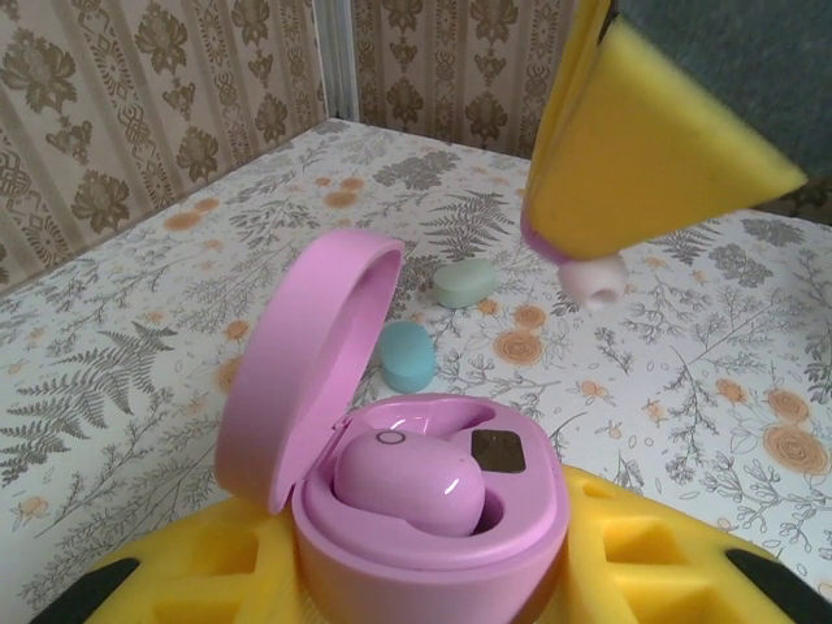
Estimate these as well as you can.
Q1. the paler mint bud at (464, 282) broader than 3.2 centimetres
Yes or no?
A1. Yes.

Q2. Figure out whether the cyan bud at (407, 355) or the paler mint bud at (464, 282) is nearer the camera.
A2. cyan bud

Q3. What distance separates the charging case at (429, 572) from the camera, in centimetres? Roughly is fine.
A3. 6

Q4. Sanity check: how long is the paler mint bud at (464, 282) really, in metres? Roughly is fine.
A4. 0.06

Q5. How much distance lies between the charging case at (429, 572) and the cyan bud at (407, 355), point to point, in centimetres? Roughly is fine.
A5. 32

